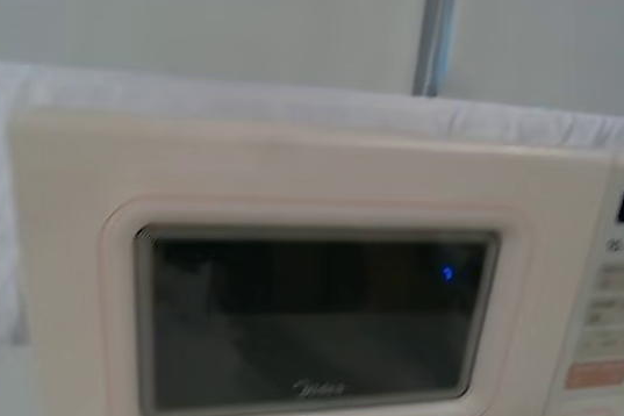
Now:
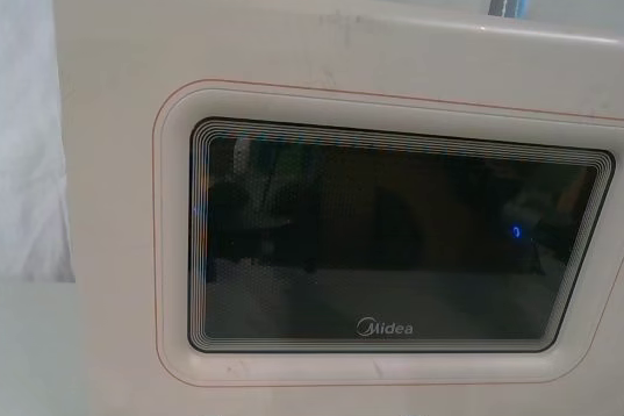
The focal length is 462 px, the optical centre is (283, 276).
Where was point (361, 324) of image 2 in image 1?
[297, 387]
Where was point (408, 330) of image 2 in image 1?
[339, 389]
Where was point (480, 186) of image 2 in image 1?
[389, 264]
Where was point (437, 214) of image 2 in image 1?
[355, 290]
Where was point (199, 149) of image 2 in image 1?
[142, 250]
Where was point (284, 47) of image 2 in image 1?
[210, 167]
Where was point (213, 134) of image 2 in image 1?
[154, 236]
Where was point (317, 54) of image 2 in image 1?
[239, 170]
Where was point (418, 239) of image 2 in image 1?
[341, 312]
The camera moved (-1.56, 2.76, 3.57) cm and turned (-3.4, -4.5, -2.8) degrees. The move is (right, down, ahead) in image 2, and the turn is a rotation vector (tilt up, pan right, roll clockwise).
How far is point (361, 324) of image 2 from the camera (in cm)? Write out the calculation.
In image 1: (297, 387)
Lens distortion: small
With the camera's turn undone = (297, 387) rotated by (3.4, 4.5, 2.8) degrees = (328, 360)
Disparity in y = 360 − 324 = 36 px
Pixels from centre = 360 − 276 = 84 px
Depth = (focal length × move down − pixels from centre × move ahead) ÷ disparity = (462 × 2.76 − 84 × 3.57) ÷ 36 = (1275.12 − 299.88) ÷ 36 = 975.24 ÷ 36 = 27.1 cm
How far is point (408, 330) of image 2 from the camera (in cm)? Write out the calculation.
In image 1: (339, 389)
Lens distortion: small
With the camera's turn undone = (339, 389) rotated by (3.4, 4.5, 2.8) degrees = (370, 365)
Disparity in x = 370 − 408 = -38 px
Pixels from centre = 370 − 283 = 87 px
Depth = (focal length × move right − pixels from centre × move ahead) ÷ disparity = (462 × (-1.56) − 87 × 3.57) ÷ (-38) = (-720.72 − 310.59) ÷ (-38) = -1031.31 ÷ (-38) = 27.1 cm
